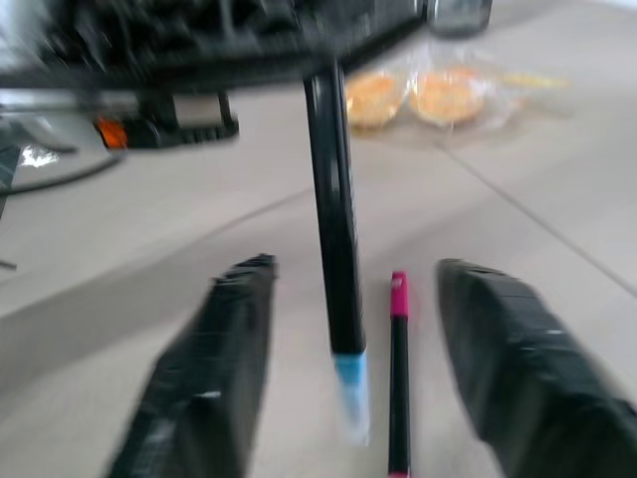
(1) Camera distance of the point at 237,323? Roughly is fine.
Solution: 68 millimetres
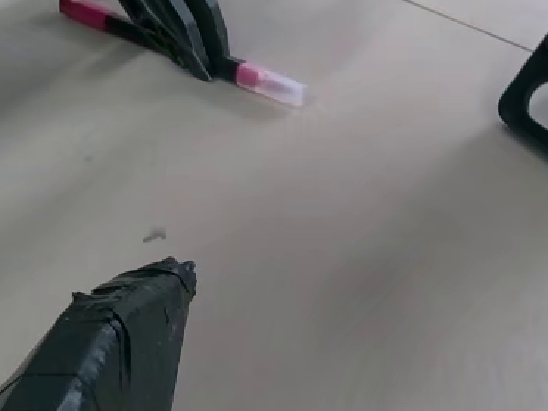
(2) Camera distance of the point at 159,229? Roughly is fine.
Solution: 216 millimetres
